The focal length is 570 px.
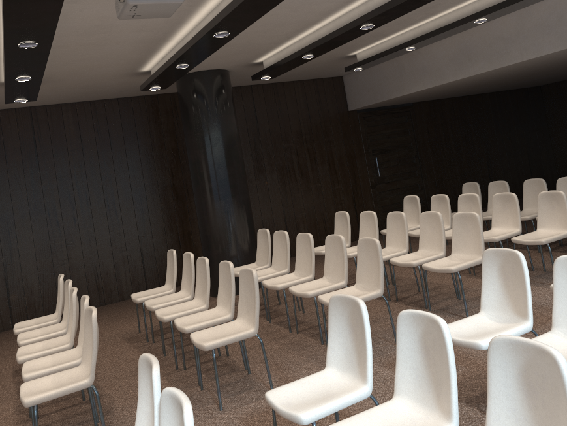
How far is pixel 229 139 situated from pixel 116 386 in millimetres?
3765

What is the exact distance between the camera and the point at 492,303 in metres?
3.95

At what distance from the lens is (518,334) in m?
3.58

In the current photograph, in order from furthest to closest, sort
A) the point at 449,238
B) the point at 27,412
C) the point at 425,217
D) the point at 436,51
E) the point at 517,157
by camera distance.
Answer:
the point at 517,157, the point at 436,51, the point at 449,238, the point at 425,217, the point at 27,412

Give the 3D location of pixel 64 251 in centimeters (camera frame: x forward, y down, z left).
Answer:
(880, 55, 327)

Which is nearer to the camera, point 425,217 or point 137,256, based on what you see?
point 425,217

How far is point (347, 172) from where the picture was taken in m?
10.9

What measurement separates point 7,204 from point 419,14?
6346mm

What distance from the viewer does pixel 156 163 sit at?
30.7 feet

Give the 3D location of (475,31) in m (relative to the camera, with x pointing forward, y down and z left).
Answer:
(7.68, -2.51, -2.69)

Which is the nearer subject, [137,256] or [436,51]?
[436,51]

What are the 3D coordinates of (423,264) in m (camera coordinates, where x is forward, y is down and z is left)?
(5.76, 0.50, -1.39)

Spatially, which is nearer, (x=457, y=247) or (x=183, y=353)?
(x=183, y=353)

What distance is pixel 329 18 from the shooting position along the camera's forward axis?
5983mm

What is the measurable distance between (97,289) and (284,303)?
3.36 meters

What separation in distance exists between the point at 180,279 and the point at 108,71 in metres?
3.88

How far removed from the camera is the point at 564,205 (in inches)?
242

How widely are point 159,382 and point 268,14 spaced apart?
3846 mm

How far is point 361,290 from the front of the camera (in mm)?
5270

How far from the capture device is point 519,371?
2282 mm

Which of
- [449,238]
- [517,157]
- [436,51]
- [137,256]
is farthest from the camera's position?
[517,157]

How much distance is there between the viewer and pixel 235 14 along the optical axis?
4.38 meters

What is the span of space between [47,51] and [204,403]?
10.0 feet
